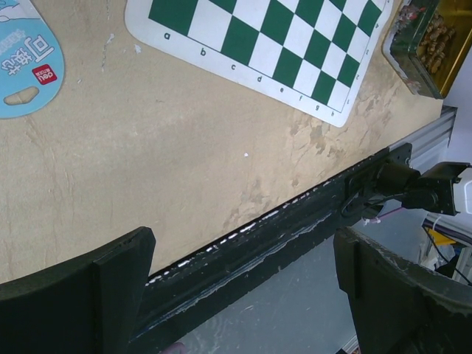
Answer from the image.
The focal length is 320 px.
Estimate the straight-line distance from the gripper tips to the board located at (290, 47). I need it in millimeters. Leave out the unit. -> 283
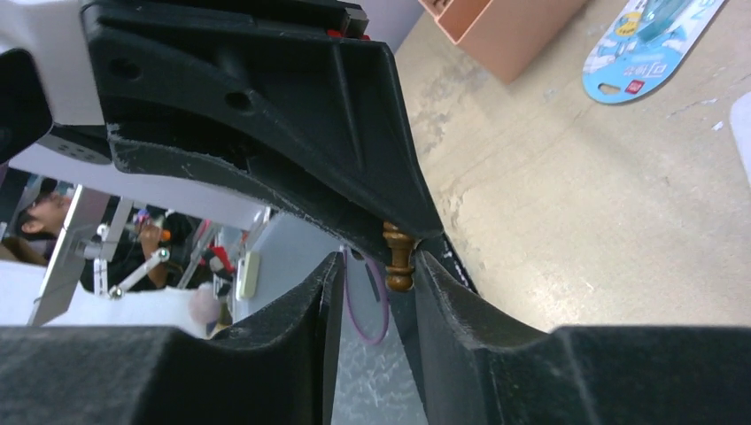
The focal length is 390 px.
Estimate the straight-line distance from the gripper tips to the peach plastic desk organiser located at (501, 30). I need it in millimeters. Leave out the unit. -> 336
